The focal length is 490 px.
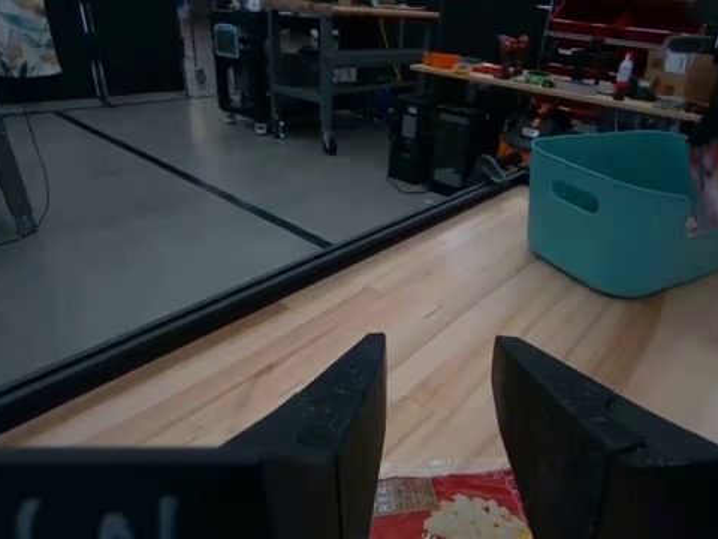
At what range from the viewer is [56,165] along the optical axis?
3.15 meters

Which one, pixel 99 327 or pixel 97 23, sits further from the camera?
pixel 97 23

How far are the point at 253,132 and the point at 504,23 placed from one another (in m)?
2.19

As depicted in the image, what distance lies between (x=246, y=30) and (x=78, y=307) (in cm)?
301.8

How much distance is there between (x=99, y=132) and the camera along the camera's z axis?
386.2 centimetres

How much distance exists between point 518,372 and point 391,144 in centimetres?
331.4

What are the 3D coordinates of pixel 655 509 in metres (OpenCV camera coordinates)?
(0.031, 0.025, 0.048)

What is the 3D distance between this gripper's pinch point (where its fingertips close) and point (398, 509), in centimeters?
17.1

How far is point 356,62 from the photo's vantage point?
11.838 feet

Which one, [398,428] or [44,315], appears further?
[44,315]

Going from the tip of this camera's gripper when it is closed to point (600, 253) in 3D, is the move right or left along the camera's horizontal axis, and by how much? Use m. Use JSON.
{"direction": "right", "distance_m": 0.215}

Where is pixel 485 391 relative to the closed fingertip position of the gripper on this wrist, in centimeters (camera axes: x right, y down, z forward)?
(7.2, 6.8, 23.5)

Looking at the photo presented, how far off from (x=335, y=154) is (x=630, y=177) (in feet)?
10.69

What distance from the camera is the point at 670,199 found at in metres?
0.39

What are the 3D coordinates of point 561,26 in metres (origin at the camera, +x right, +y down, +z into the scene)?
(1.314, -1.578, 3.032)

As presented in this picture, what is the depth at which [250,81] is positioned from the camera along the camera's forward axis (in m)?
4.19

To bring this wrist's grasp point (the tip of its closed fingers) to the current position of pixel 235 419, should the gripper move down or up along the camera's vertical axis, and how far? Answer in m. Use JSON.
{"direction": "down", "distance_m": 0.075}

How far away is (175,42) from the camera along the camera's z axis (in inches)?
199.35

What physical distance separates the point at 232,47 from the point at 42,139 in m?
1.60

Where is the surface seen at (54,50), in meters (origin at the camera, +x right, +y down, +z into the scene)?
(-2.543, -1.839, 4.284)

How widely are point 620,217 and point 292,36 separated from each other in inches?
159.28

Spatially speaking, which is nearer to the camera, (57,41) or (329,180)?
(329,180)

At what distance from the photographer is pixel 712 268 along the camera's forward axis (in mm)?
486

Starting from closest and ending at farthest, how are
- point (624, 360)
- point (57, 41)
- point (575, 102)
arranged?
point (624, 360) → point (575, 102) → point (57, 41)

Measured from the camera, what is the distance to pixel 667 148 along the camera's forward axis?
23.56 inches

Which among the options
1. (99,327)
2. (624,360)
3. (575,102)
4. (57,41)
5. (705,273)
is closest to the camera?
(624,360)

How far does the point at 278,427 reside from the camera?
0.07m
